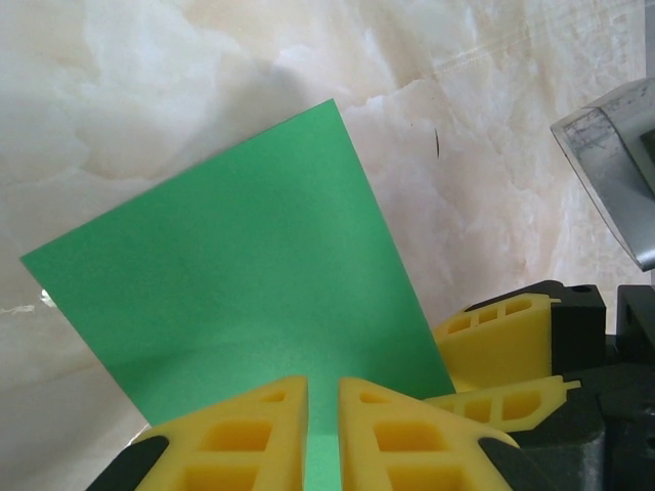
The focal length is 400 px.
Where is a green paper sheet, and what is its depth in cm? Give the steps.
Location: (253, 271)
Edge pixels: (131, 398), (399, 258)
Size in the image = sqrt((399 - 131)^2 + (398 - 258)^2) = 302 px
Real size ≈ 8.1 cm
Depth = focal length * real size / size in the image = 400 * 8.1 / 302 = 10.7 cm
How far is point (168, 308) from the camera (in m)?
0.100
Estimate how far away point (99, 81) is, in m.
0.092
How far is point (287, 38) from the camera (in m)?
0.128
